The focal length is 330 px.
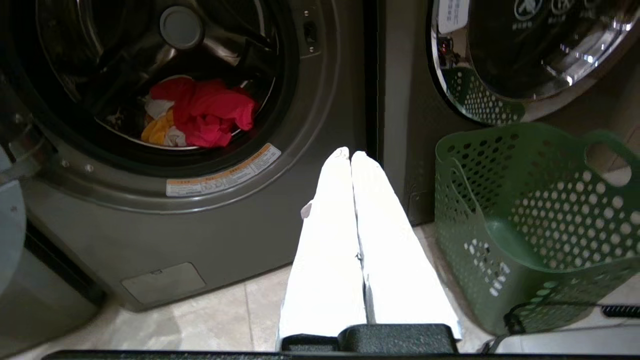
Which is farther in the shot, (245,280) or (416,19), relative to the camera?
(245,280)

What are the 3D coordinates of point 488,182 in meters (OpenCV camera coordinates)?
(0.437, -0.003, 0.835)

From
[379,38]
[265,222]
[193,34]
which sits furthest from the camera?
[193,34]

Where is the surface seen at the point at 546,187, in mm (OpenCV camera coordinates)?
(528, 9, 747)

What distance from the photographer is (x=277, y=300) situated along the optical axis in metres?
0.812

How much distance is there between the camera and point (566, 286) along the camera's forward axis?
0.498 meters

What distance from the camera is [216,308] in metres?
0.808

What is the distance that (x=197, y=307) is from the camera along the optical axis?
815 millimetres

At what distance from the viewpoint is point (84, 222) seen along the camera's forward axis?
1.992 feet

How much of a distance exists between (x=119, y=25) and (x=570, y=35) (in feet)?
3.495

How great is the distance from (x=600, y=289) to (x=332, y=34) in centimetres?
61.9

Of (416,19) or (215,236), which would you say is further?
(215,236)

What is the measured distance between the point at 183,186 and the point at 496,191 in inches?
30.21

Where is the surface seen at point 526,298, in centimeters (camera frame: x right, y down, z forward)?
(35.0, 19.3, 54.2)

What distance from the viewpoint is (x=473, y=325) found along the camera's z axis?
27.91 inches

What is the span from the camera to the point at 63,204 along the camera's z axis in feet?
1.880

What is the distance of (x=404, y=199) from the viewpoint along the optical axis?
83.8 centimetres

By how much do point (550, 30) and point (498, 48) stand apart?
113mm

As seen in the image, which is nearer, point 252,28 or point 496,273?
point 496,273

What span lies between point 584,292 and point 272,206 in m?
0.590

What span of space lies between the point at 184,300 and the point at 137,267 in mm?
175

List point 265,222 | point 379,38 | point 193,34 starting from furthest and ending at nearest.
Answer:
point 193,34 > point 265,222 > point 379,38

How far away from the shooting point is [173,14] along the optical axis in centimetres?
88.8
